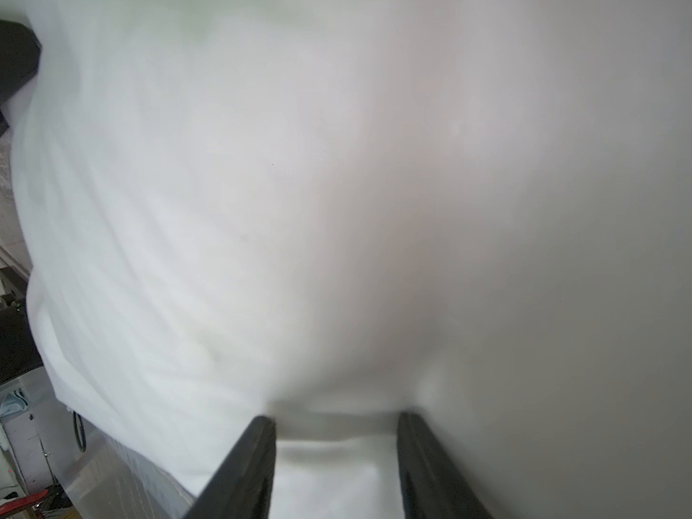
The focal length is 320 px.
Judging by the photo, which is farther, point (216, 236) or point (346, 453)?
point (346, 453)

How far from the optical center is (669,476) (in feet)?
0.222

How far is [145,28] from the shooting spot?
63 millimetres

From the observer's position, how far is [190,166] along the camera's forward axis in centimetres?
6.6

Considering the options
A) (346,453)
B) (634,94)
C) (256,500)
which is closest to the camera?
(634,94)

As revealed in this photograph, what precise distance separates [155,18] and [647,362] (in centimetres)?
11.6

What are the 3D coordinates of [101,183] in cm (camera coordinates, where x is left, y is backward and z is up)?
(6.2, -7.9, 1.8)

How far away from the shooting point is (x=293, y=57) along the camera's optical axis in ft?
0.178

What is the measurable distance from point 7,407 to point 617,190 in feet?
2.820

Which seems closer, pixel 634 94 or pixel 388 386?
pixel 634 94

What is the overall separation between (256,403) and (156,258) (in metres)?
0.052

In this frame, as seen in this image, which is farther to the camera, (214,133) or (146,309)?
(146,309)

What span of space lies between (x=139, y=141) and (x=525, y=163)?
3.17 inches

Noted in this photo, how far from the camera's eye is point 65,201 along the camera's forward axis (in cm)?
9.2

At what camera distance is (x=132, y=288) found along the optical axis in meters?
0.087

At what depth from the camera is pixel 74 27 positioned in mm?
75

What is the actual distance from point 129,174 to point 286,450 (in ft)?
0.291

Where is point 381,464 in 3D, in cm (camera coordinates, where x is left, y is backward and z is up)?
(-1.0, -9.7, -5.7)

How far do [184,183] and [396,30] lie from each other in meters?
0.050

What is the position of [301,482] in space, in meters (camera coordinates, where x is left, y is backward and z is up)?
(0.015, -0.107, -0.068)

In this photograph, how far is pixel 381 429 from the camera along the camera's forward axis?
0.315 feet

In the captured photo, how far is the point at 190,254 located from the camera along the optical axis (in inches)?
2.94

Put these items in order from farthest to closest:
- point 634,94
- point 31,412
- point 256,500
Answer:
point 31,412
point 256,500
point 634,94
